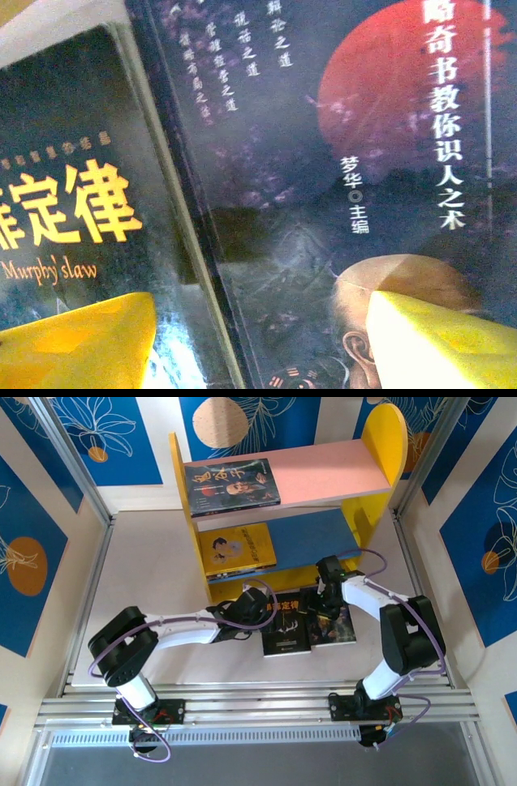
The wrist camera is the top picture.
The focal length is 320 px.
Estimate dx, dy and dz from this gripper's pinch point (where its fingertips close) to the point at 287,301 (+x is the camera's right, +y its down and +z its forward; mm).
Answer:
(8, -1, 2)

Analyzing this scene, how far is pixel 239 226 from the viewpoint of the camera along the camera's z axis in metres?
0.092

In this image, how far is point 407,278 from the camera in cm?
8.2

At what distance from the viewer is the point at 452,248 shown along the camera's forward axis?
76mm

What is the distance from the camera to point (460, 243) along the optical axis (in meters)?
0.075

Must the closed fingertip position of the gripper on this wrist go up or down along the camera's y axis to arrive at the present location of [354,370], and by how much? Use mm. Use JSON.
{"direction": "down", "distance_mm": 20}

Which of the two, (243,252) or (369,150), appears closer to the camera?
(369,150)

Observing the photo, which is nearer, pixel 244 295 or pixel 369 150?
pixel 369 150

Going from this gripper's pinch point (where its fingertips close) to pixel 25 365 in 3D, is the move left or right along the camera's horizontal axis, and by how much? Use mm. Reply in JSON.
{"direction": "left", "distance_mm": 44}

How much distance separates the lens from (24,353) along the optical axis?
6.1 centimetres

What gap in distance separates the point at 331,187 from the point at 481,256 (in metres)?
0.039

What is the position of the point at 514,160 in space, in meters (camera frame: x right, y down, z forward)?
(0.054, -0.007, 0.066)

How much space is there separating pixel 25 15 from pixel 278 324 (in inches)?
4.98

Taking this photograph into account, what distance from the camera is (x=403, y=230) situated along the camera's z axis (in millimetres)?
78

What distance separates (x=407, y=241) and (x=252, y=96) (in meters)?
0.052

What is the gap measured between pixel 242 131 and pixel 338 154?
25 mm

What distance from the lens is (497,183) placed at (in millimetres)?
68

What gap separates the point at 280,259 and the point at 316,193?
2.3 cm

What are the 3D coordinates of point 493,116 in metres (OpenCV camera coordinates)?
(0.048, -0.016, 0.064)

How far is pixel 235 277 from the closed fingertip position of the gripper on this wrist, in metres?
0.012

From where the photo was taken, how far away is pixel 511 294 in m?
0.075

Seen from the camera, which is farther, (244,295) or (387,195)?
(244,295)

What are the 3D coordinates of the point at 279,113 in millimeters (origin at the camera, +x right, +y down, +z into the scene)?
(5, -19, 77)

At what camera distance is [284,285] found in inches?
3.71
